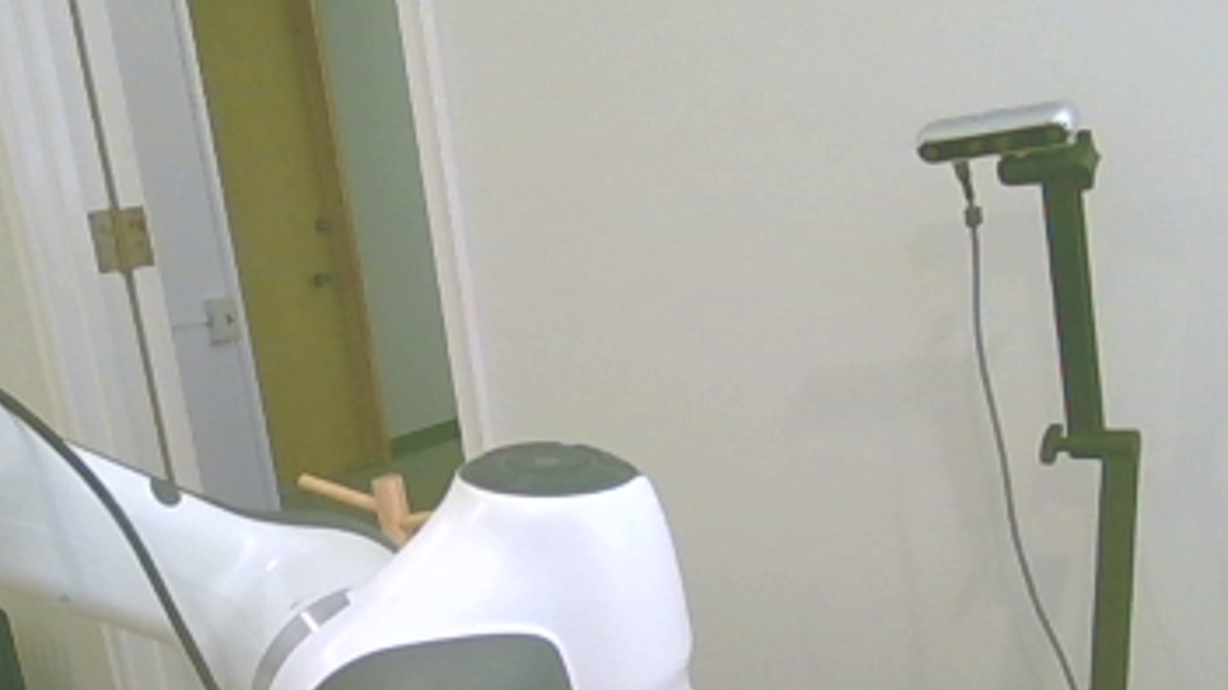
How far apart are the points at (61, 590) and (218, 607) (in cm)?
6.3
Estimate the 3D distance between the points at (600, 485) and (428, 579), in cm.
7.1
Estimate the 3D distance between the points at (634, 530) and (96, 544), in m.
0.208
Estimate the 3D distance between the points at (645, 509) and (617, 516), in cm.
1.5
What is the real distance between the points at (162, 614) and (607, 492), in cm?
19.2
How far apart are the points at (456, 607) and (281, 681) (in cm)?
6.8
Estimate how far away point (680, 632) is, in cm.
53.8
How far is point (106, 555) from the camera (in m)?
0.537
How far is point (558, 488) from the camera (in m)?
0.501
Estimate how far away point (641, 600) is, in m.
0.518
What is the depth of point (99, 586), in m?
0.541
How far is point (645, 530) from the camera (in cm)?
51.7
